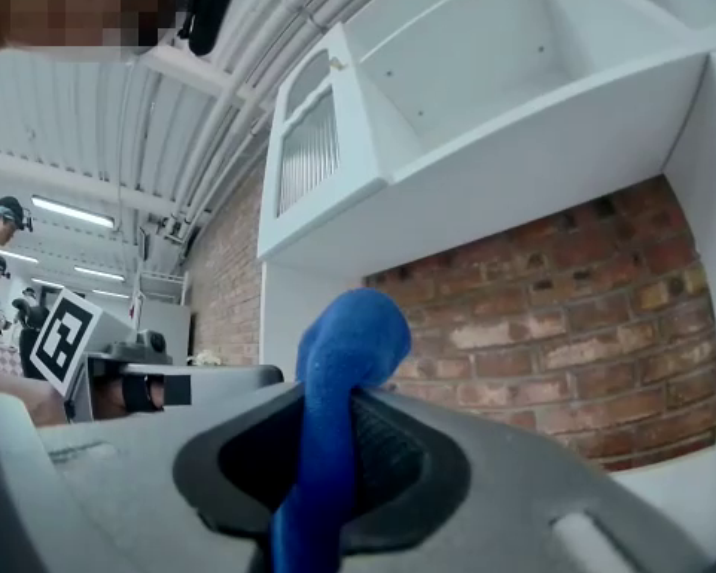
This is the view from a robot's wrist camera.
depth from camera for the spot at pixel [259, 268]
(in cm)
Depth: 113.8 cm.

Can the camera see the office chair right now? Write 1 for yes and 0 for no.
0

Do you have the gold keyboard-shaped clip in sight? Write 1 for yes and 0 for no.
0

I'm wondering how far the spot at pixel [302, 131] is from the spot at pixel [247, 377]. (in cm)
My estimate is 47.7 cm.

